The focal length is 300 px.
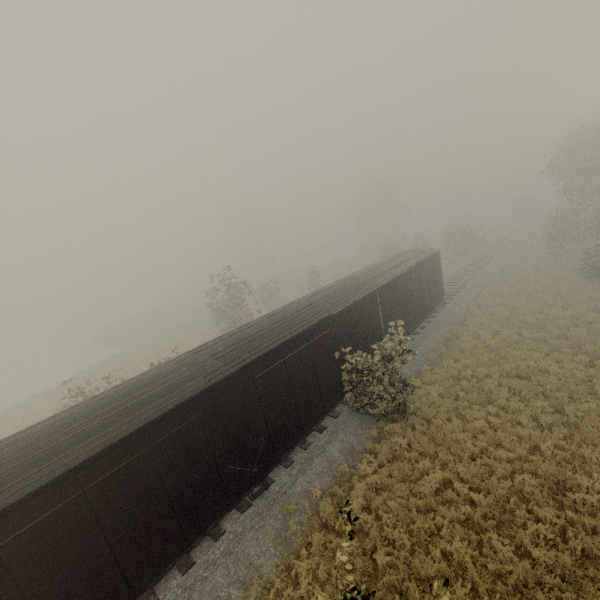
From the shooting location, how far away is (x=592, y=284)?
72.7 feet

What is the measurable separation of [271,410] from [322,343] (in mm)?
3199

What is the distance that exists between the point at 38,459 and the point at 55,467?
586 millimetres

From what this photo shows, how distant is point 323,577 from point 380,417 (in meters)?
6.24

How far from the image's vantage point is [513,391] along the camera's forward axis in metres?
13.3

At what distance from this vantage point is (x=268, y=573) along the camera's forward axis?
320 inches

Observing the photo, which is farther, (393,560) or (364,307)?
(364,307)

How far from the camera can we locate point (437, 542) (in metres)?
7.91

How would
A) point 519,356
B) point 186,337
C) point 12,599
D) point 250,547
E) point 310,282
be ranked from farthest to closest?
point 310,282
point 186,337
point 519,356
point 250,547
point 12,599

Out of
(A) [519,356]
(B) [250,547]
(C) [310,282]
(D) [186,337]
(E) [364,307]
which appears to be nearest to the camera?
(B) [250,547]

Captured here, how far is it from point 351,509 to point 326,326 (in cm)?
810

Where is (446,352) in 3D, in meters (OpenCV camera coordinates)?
(8.19, 2.91, 16.75)

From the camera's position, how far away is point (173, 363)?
977 centimetres

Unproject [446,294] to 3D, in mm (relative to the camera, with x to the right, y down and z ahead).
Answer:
(12662, -445, 25891)

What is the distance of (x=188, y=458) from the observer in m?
7.71

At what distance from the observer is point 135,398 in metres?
7.80

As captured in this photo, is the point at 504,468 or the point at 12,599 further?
the point at 504,468

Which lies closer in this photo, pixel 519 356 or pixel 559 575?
pixel 559 575

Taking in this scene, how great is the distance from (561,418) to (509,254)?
30.8 metres

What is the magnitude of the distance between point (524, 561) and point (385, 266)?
13.5 meters
